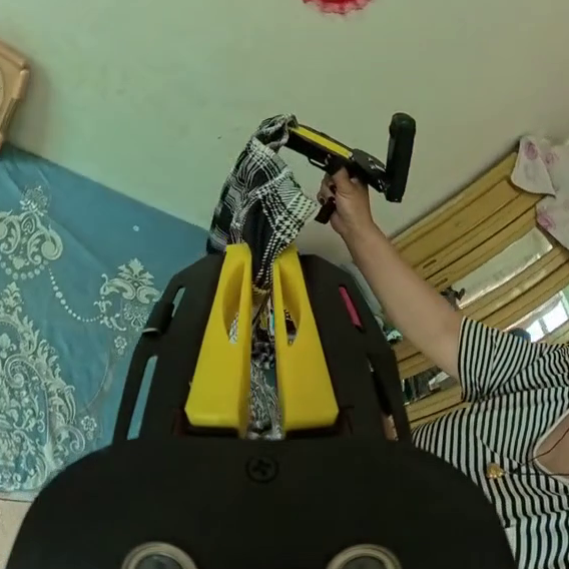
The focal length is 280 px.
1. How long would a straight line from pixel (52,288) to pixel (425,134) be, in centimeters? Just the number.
185.1
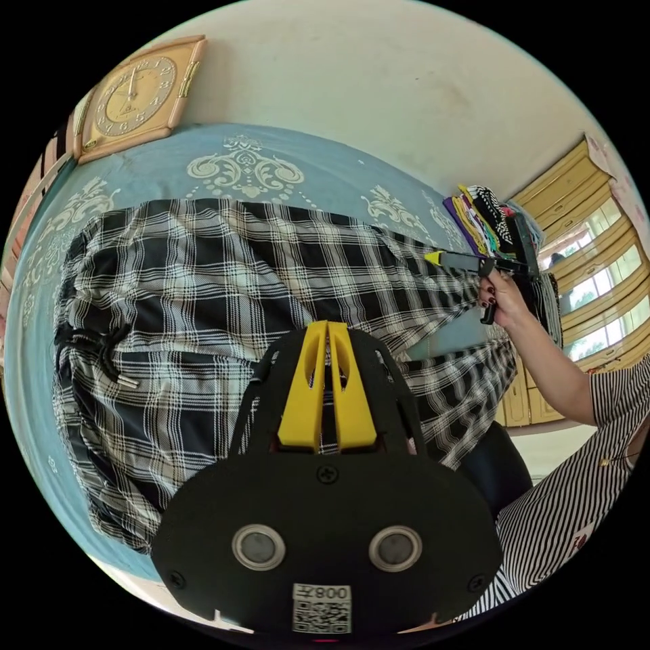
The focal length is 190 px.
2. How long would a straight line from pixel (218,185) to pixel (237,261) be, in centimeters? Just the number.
21.3
